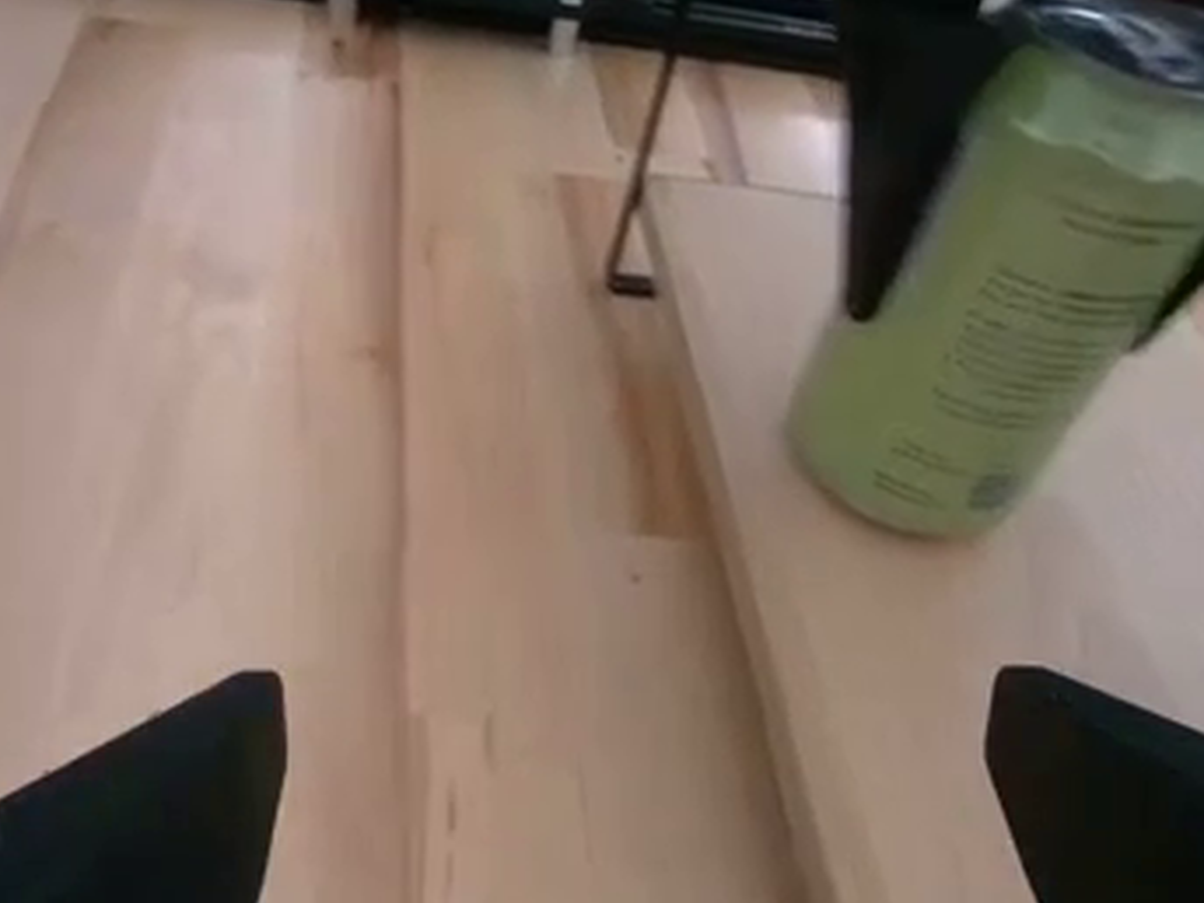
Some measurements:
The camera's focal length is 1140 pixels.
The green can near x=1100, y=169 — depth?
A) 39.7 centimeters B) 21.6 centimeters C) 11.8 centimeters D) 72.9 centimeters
B
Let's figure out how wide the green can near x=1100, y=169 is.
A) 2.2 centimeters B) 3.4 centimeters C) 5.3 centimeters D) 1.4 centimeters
C
